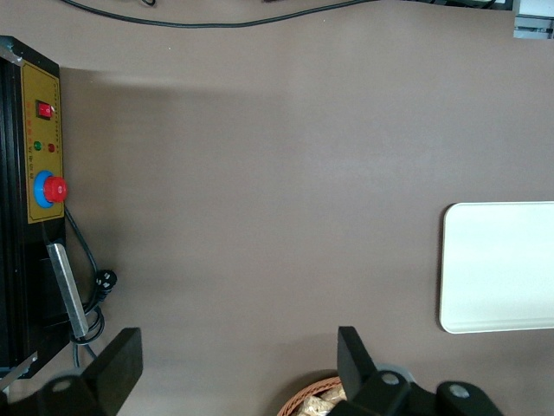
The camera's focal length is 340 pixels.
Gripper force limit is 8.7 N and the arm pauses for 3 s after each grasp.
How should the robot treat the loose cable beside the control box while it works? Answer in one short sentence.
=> Keep the gripper clear of the cable so that it doesn't snag or pull it.
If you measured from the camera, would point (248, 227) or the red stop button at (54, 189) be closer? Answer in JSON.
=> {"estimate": "red stop button at (54, 189)"}
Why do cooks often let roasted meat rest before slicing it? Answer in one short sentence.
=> Resting helps the meat hold on to its juices when it is cut.
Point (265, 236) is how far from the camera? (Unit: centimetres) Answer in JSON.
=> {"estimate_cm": 59.6}
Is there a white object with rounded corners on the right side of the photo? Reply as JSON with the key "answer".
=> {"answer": "yes"}
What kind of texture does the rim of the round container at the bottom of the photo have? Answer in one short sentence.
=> The rim has a woven, wicker-like texture.
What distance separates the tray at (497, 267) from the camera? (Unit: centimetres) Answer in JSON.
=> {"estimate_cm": 65.1}
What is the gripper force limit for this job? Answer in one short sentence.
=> The gripper force limit is 8.7 N.
